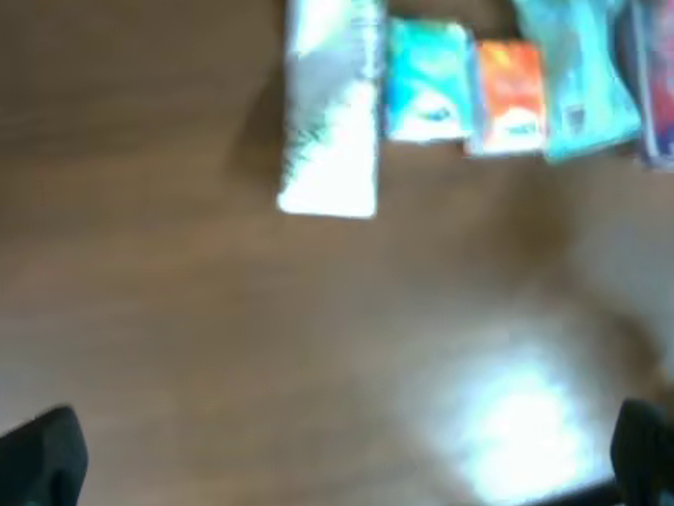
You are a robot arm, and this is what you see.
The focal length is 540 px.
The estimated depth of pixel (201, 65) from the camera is 0.340 meters.
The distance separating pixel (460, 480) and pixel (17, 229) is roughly 0.353 meters.
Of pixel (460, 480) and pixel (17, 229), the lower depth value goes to pixel (17, 229).
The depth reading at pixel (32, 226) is 0.327 meters.
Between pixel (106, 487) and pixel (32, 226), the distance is 0.172 meters.
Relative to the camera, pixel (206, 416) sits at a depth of 0.361 meters.
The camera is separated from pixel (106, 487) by 0.350 meters.
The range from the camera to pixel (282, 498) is 0.377 meters.
